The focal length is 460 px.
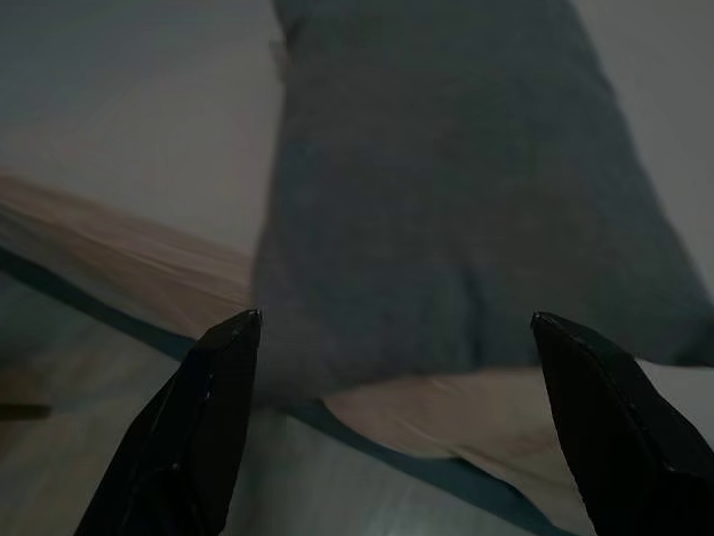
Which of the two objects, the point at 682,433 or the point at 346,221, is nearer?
the point at 682,433

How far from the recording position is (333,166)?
0.268m

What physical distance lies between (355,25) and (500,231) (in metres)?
0.201

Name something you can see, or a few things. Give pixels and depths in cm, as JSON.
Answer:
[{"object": "pillow", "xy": [450, 190], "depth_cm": 25.2}]

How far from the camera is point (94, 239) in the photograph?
1.369 feet

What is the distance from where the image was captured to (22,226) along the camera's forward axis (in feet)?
1.484

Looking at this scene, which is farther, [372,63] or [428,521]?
[428,521]

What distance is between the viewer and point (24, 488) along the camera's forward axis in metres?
0.780

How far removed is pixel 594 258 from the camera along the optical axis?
0.235m

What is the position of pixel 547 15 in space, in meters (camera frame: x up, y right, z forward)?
(0.185, 0.140, 0.335)

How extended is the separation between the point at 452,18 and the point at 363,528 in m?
0.602

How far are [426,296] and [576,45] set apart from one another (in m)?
0.220

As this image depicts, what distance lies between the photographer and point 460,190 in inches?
9.94

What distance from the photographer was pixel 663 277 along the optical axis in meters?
0.235

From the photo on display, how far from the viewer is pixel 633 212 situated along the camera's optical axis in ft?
0.828

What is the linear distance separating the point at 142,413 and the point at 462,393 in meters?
0.283

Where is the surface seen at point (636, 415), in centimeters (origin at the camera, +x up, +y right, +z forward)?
(-2.3, 4.4, 7.3)

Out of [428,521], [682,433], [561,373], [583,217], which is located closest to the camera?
[682,433]
